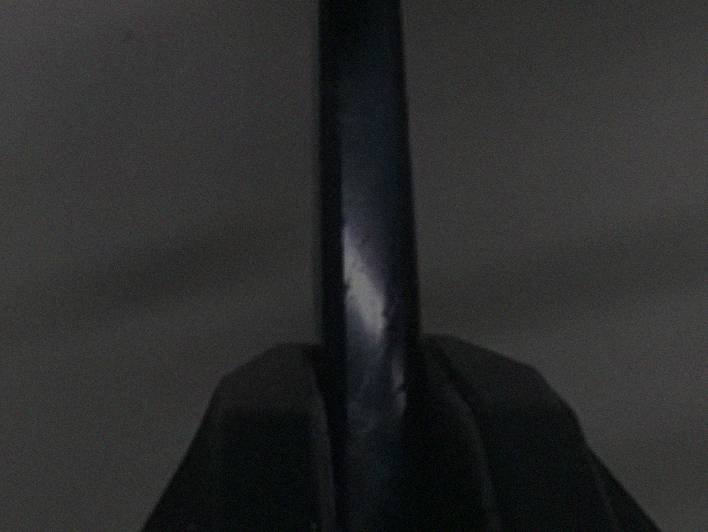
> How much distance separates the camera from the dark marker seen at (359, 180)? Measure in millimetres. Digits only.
101
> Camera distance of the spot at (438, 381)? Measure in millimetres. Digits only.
87
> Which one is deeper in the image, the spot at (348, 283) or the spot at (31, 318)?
spot at (31, 318)
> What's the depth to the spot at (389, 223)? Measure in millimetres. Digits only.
99
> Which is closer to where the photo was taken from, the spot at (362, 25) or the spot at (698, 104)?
spot at (362, 25)
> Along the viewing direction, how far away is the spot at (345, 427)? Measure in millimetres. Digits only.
90
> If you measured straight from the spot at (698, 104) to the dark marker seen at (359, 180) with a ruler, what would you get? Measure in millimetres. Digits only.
121
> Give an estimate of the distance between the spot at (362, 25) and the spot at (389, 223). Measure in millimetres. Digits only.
23
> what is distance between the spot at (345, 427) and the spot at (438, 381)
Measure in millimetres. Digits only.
9
